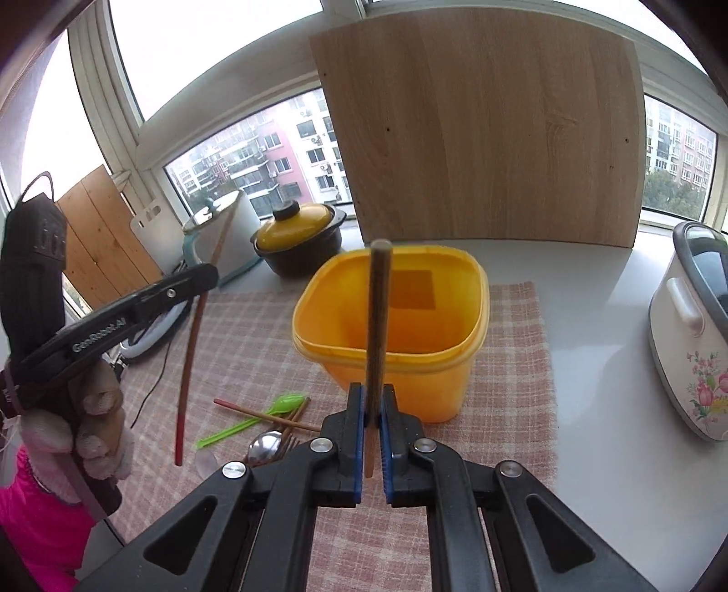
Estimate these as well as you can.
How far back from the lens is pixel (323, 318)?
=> 25.2 centimetres.
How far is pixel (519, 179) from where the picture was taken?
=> 36.0 centimetres.
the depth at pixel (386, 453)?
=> 7.8 centimetres.
